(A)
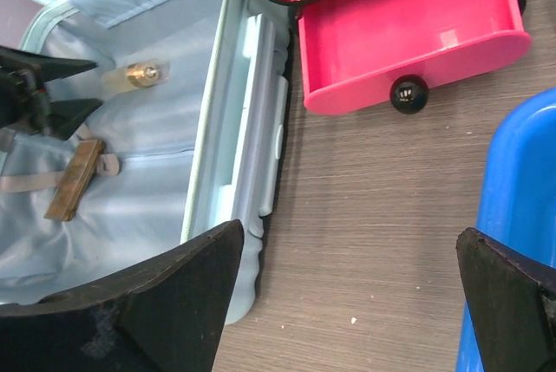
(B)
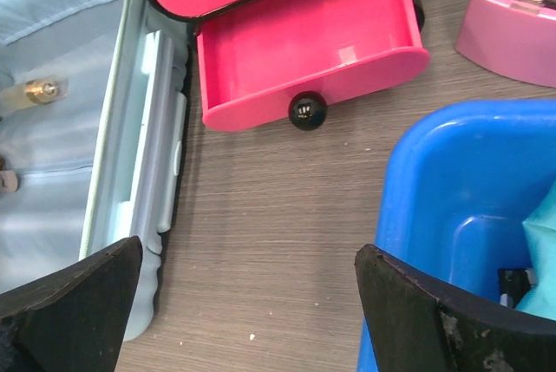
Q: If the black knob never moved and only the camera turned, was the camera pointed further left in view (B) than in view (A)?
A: no
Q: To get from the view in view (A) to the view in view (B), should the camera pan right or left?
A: right
